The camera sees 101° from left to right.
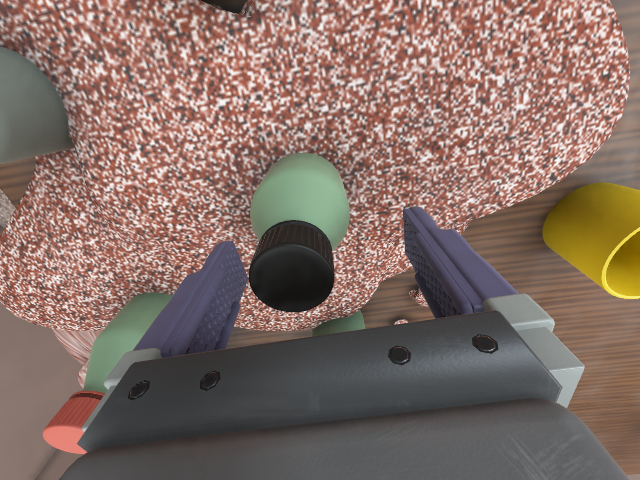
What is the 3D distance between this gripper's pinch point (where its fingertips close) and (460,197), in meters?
0.10

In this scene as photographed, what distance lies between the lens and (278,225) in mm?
100

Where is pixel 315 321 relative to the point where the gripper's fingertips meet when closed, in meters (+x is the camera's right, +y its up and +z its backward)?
(-0.004, -0.070, -0.087)

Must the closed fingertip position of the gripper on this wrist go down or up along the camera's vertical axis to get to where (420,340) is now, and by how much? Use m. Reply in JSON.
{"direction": "down", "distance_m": 0.019}

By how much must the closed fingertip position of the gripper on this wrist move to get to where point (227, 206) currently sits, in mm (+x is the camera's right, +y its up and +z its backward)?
(-58, 25, -14)

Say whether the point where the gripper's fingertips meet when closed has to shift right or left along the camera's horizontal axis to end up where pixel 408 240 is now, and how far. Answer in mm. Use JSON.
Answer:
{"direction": "right", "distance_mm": 47}

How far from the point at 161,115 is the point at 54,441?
0.600ft

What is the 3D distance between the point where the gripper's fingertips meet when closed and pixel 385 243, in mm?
69

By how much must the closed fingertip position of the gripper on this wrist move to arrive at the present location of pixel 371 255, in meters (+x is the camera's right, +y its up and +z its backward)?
(0.040, -0.009, -0.053)

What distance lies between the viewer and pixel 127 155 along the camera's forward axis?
0.15 meters

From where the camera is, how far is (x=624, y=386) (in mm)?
339

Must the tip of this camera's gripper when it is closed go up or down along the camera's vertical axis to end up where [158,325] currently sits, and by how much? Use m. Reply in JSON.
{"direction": "down", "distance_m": 0.028}

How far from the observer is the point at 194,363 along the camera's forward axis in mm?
66

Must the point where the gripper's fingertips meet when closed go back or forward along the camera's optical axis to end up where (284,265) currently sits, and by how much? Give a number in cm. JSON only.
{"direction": "back", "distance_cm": 6.5}

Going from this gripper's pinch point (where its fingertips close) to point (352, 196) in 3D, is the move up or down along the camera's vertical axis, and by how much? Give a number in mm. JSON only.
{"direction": "up", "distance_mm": 32}

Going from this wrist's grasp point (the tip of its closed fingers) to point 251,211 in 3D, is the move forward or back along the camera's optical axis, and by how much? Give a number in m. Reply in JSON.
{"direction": "back", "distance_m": 0.022}

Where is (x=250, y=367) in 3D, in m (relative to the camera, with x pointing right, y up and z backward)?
(-0.016, -0.030, -0.062)

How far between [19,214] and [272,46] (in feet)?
0.69

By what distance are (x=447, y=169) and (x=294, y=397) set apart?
15.7cm

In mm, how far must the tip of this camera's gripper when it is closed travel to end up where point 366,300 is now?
102
